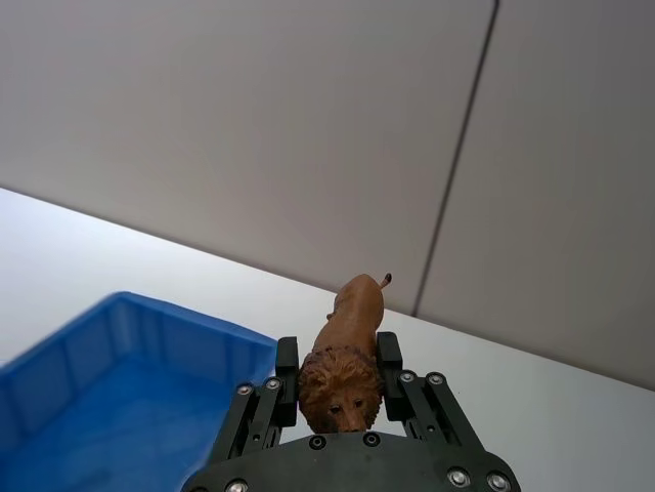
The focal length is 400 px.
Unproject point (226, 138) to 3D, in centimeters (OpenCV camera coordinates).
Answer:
(-13.0, -14.2, 53.3)

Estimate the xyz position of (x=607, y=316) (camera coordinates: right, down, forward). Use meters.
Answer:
(0.309, 0.076, 0.437)

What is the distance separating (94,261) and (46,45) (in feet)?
1.064

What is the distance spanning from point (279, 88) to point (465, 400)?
1.320ft

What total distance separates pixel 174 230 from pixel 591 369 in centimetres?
59.5

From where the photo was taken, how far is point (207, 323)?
1.192ft

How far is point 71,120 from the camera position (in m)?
0.618

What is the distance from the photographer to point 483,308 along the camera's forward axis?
48.8 cm

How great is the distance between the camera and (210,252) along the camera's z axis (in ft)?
2.033

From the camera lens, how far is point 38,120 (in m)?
0.642

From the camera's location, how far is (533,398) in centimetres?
42.1

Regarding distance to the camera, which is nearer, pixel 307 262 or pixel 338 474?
pixel 338 474

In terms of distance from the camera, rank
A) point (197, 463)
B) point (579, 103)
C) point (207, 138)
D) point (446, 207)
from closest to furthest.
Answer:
1. point (197, 463)
2. point (579, 103)
3. point (446, 207)
4. point (207, 138)

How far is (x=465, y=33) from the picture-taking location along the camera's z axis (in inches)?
15.19

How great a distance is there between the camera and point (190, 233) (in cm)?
62.1

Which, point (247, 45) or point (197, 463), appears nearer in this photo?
point (197, 463)

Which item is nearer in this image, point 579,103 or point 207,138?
point 579,103

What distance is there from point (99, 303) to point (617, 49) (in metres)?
0.514

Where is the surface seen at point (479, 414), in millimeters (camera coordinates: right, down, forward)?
(153, 166, 396)

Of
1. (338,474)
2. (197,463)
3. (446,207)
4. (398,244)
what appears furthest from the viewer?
(398,244)

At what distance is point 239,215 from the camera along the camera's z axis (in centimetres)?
57.4

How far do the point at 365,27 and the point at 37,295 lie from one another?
19.34 inches

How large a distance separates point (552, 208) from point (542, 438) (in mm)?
226
